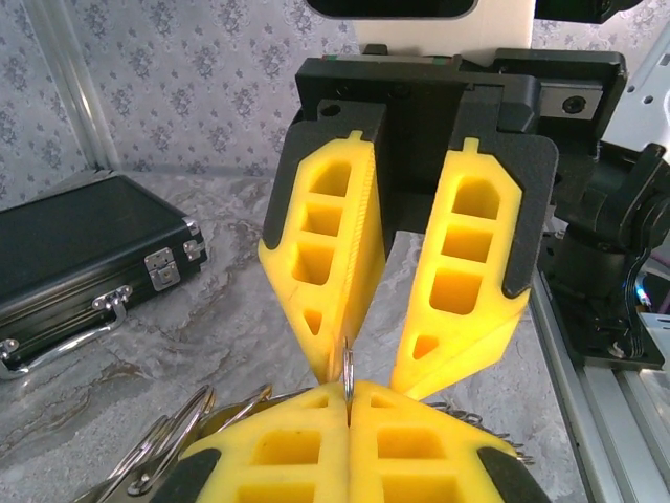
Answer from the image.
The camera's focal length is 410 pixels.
Is the black case at (87,241) left or right of the gripper, and by how much, in centimetres? Count right as positive. -> -24.9
how far till the fingertips are even with the black case at (87,241)
(Unit: centimetres) -> 28.8
